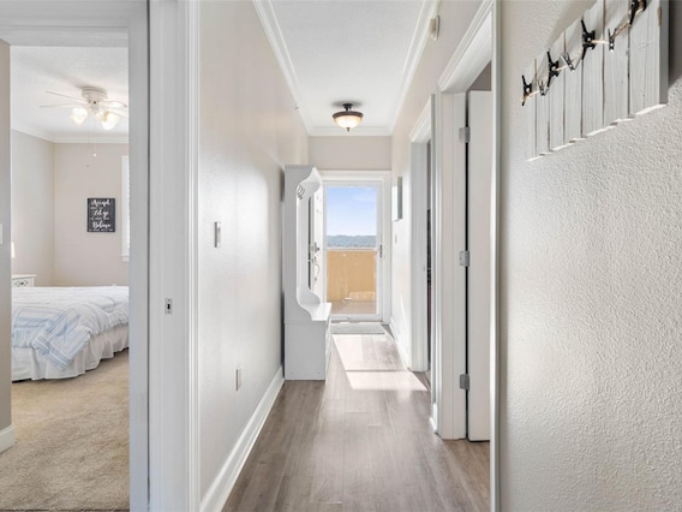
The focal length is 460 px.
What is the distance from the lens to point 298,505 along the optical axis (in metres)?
1.97

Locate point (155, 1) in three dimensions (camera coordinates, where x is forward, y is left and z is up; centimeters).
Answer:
(159, 64, 88)

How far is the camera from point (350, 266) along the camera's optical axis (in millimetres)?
6768

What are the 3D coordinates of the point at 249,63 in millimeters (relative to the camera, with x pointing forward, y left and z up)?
(2673, 537, 1126)

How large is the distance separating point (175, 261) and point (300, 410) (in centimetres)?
189

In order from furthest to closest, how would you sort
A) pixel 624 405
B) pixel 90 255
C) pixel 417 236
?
pixel 90 255
pixel 417 236
pixel 624 405

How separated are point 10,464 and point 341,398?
1994 mm

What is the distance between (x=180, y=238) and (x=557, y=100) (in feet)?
4.09

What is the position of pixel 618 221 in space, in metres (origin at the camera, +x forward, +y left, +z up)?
(0.92, -0.57, 0.07)

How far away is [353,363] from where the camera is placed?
4409 millimetres

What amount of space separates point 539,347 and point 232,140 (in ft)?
5.60

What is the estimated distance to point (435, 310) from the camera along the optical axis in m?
2.74

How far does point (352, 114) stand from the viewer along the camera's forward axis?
503 centimetres

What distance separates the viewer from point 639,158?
0.85m

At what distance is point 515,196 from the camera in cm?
146

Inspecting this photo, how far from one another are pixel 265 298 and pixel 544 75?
2487mm

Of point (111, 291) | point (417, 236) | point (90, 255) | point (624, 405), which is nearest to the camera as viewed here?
point (624, 405)

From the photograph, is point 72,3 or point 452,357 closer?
point 72,3

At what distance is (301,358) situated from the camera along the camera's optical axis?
12.9ft

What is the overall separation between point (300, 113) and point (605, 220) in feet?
15.8

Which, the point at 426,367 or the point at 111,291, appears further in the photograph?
the point at 111,291

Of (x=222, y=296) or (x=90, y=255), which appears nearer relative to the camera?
(x=222, y=296)

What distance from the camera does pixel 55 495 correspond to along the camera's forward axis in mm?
2105
